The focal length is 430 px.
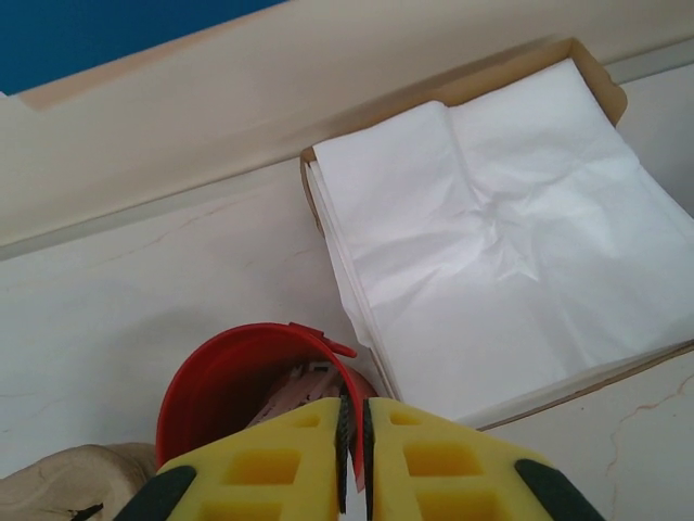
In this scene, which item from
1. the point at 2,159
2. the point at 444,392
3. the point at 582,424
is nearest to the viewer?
the point at 444,392

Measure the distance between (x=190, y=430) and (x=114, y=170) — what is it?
0.245 m

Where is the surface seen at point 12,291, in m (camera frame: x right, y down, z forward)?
(-0.299, 0.028, 0.377)

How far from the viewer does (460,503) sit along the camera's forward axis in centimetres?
5.8

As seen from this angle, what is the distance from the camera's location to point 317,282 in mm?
324

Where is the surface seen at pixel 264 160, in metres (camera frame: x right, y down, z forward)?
(-0.074, -0.088, 0.378)

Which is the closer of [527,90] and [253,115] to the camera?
[527,90]

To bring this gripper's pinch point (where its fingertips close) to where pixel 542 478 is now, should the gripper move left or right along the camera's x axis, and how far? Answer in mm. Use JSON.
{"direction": "right", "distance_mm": 26}

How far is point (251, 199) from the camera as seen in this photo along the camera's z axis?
0.362 metres

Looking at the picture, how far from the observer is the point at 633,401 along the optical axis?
0.258 m

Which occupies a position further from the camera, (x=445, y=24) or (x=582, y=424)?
(x=445, y=24)

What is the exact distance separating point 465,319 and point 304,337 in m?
0.105

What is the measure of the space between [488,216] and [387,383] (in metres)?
0.120

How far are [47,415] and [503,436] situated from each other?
1.104 feet

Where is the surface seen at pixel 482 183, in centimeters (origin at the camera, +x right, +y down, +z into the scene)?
(8.8, -4.9, 27.8)

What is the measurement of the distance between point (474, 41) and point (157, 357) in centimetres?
33.5

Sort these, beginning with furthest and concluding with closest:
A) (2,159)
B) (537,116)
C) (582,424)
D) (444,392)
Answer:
(2,159) > (537,116) > (582,424) > (444,392)

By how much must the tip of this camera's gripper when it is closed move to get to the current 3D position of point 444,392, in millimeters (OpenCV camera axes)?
(52, 38, 141)

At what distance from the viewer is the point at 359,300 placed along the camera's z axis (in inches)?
10.52

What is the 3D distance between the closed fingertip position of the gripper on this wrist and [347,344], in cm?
21.1

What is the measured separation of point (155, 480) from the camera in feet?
0.198

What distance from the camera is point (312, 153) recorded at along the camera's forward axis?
0.295 m

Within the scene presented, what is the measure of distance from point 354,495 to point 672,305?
0.709ft

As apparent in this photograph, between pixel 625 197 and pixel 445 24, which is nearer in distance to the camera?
pixel 625 197

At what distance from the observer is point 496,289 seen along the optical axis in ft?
0.823

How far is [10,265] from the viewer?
0.388 metres

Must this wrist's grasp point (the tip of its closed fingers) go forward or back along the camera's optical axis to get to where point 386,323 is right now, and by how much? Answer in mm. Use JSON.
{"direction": "forward", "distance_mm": 164}
